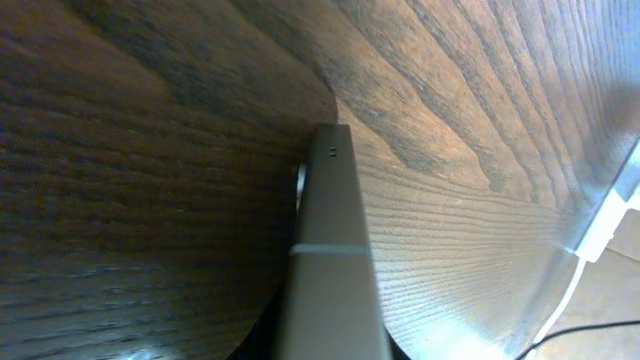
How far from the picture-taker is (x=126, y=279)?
0.064m

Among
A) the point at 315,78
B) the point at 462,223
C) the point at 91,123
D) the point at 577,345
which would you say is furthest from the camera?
the point at 577,345

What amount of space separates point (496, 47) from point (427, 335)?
16.7 cm

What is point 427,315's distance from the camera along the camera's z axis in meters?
0.187

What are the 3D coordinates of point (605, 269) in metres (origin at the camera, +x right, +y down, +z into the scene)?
(0.719, 0.227, 0.819)

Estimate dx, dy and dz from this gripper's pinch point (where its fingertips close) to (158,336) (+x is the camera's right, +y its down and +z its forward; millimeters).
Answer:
(-37, 2, -22)

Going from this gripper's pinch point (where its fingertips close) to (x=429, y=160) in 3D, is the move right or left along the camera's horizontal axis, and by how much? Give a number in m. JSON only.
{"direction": "right", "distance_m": 0.040}

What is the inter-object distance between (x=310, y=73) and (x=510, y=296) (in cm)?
34.5

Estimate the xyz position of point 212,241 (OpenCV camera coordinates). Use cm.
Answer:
(-2.5, 1.4, 7.3)

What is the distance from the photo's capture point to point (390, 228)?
0.399ft

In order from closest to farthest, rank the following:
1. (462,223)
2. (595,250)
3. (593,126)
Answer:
(462,223)
(593,126)
(595,250)

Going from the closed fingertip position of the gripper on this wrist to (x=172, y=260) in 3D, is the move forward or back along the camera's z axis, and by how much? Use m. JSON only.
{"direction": "back", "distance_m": 0.027}

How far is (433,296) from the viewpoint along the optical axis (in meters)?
0.180

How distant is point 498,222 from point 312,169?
0.179m

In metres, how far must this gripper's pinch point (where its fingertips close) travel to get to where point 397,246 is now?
0.047

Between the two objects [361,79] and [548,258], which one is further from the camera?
[548,258]

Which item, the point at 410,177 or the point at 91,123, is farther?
the point at 410,177

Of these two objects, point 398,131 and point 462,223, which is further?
point 462,223

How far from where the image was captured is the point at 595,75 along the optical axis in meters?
0.214

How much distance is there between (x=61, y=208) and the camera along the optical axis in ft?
0.171

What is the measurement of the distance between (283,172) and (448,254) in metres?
0.126

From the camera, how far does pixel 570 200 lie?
33.0cm

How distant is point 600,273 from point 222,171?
3.547 ft

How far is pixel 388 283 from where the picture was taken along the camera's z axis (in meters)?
0.138

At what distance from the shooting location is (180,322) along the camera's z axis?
0.076 metres

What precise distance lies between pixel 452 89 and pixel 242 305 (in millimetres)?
96

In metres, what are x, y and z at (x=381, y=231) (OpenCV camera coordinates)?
(0.021, 0.019, 0.118)
